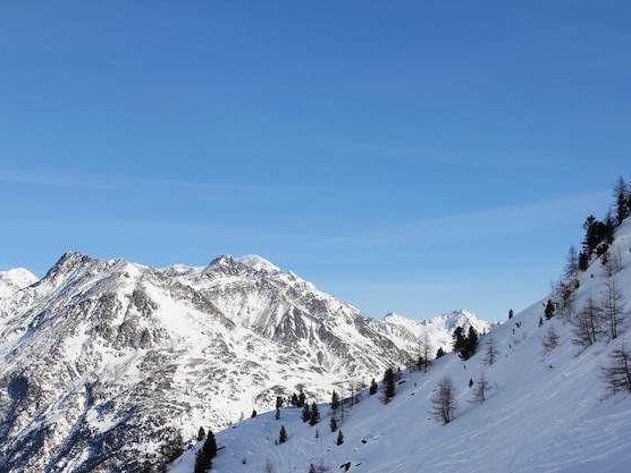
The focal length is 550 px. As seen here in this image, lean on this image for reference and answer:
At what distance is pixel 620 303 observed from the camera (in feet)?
249

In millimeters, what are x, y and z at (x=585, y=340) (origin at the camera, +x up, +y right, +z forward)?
(-13557, 35092, 70189)

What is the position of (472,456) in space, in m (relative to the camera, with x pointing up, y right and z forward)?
(-22.30, 15.99, 54.97)

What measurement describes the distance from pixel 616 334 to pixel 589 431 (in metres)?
26.2

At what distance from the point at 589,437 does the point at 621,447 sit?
5.80 m

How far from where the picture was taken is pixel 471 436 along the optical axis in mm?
62964

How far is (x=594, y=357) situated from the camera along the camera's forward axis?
2436 inches

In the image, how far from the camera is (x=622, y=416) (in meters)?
40.5

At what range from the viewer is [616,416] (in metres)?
41.3

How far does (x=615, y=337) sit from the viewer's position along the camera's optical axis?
62846 millimetres

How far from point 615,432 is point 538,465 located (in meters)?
6.36

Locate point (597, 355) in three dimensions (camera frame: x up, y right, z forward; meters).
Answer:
(-13.62, 32.31, 61.74)

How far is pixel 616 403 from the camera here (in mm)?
44204

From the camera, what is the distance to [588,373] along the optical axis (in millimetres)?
57401

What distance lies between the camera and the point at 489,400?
2964 inches

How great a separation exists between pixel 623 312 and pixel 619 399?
28143 mm
